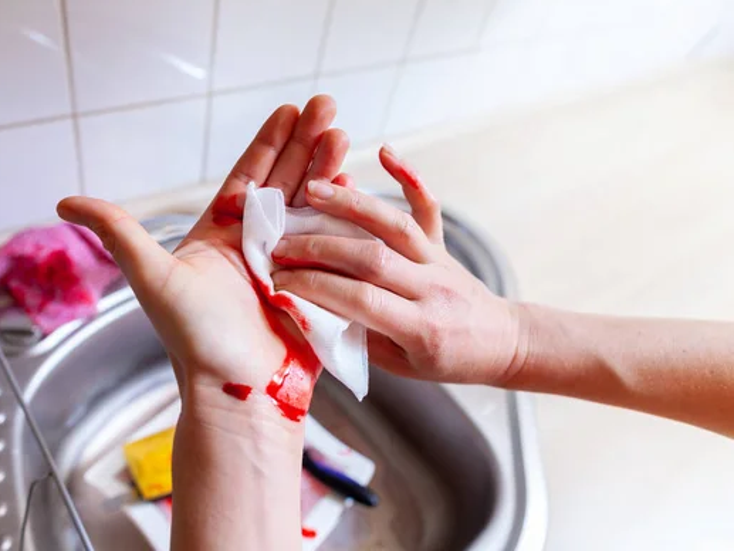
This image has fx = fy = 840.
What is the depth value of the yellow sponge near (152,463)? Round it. about 86 cm
